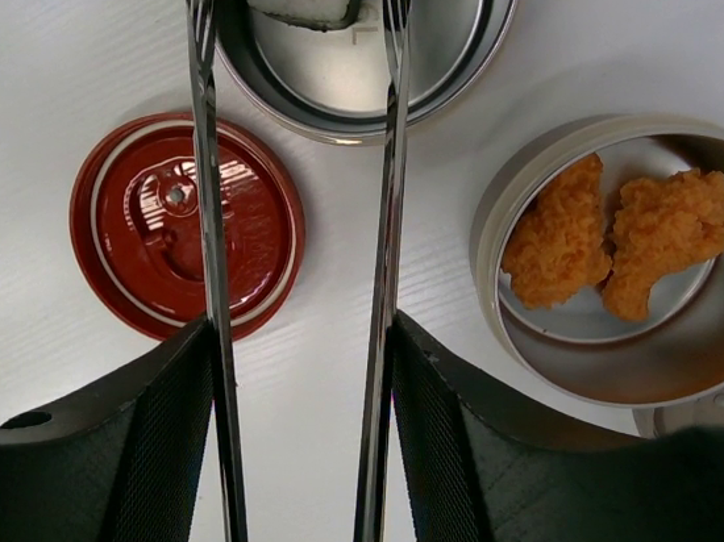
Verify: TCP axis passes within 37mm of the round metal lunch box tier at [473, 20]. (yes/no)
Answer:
no
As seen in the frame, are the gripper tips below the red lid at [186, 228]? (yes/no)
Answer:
Yes.
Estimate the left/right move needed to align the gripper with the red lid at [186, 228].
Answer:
I'd say 61mm left.
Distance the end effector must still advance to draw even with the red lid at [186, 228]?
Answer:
It's 95mm.
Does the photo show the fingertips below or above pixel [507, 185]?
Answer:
In the photo, the fingertips are below pixel [507, 185].
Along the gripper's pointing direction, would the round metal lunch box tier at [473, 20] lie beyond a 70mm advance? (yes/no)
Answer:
yes
